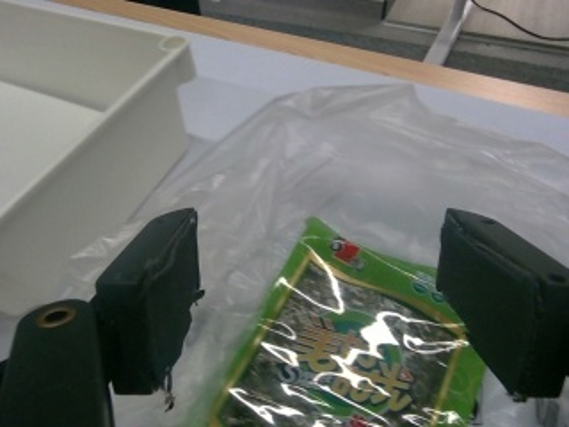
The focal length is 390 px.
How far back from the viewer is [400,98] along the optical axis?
0.192 metres

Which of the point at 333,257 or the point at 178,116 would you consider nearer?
the point at 333,257

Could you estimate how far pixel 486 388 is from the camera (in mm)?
184

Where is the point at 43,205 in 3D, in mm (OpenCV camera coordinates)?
(-116, -4, 186)

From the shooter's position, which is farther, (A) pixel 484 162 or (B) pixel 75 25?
(B) pixel 75 25

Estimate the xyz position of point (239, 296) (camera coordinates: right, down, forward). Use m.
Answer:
(-0.024, 0.044, 0.204)

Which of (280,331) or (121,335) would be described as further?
(280,331)

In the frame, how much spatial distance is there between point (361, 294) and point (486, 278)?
11.2cm

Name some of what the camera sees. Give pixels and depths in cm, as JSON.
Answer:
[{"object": "plastic bag", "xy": [372, 168], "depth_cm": 24.1}, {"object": "green packet", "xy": [354, 354], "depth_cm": 17.5}]

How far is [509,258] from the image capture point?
0.074m

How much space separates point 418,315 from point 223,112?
22.3 centimetres

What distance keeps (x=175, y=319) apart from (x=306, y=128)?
0.162m

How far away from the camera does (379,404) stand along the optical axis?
0.164 m

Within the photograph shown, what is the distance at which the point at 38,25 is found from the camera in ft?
0.978

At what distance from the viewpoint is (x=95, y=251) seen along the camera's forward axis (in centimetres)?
16.0

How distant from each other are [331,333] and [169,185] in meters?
0.161

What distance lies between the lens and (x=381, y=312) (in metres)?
0.185

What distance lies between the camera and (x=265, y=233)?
0.232m
